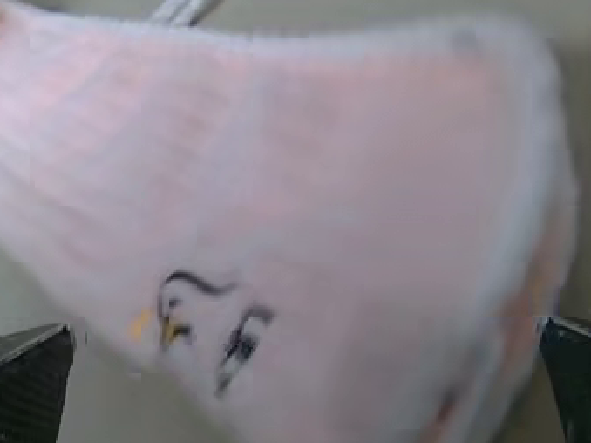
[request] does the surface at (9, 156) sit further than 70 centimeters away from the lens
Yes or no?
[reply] no
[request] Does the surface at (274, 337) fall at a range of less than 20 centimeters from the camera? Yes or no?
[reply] yes
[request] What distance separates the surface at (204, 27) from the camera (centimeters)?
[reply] I'd say 28.5 centimeters.
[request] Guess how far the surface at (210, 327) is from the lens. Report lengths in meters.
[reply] I'd estimate 0.154 meters.
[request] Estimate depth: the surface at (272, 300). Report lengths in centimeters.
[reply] Estimated at 14.7 centimeters.
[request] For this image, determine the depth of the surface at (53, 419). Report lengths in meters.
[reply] The camera is 0.089 meters from the surface at (53, 419).
